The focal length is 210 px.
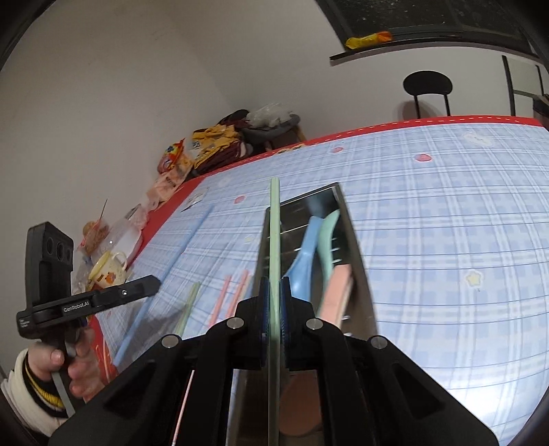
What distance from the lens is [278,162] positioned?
486 mm

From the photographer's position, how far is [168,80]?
88.4cm

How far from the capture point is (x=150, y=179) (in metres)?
0.868

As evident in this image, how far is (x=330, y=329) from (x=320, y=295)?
114mm

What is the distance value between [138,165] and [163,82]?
53.0 centimetres

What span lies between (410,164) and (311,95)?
1008 millimetres

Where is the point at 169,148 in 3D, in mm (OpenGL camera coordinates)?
(-493, 378, -865)

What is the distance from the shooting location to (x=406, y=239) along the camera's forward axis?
181mm

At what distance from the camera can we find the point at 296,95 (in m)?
1.048

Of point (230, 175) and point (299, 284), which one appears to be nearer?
point (299, 284)

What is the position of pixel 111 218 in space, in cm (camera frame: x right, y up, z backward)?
(-70.0, 4.4, -71.8)

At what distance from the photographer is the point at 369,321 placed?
11.0 cm

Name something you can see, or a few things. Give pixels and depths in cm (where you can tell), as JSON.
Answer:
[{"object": "green chopstick", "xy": [275, 240]}, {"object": "metal tray", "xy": [350, 240], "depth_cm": 16.7}]

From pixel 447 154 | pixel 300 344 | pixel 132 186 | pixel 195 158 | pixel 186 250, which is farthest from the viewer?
pixel 195 158

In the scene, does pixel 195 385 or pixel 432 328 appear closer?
pixel 195 385

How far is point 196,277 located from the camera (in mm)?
307

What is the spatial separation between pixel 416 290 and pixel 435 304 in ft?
0.073

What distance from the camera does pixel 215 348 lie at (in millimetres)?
65
